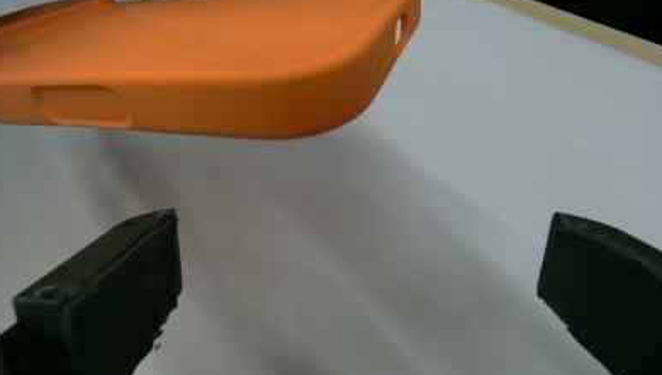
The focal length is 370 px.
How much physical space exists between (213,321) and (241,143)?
10.2 cm

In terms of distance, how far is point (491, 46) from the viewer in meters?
0.290

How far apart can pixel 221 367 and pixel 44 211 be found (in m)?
0.120

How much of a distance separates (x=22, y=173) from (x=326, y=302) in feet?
0.567

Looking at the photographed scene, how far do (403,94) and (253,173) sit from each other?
0.375ft

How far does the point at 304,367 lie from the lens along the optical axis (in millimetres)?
130

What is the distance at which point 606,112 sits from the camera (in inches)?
9.30

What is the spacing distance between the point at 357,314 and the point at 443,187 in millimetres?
82

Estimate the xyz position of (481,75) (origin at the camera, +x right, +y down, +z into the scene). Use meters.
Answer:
(0.105, -0.078, 0.261)

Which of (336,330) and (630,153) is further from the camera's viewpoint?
(630,153)

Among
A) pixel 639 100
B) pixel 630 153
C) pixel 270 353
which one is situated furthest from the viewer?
pixel 639 100

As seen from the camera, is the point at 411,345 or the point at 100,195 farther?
the point at 100,195

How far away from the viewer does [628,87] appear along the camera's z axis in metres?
0.257

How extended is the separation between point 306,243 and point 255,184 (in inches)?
1.76

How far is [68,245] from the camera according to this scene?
160 mm

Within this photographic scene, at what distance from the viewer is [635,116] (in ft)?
0.772

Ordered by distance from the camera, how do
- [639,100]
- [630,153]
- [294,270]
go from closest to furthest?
[294,270]
[630,153]
[639,100]

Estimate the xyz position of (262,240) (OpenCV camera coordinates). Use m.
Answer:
(-0.031, 0.024, 0.165)

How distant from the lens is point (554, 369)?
13.2 cm

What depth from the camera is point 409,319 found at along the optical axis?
0.143 meters

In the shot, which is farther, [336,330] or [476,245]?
[476,245]

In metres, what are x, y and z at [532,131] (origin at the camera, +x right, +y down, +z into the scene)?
(0.120, -0.033, 0.222)

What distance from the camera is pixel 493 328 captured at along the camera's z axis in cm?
14.1
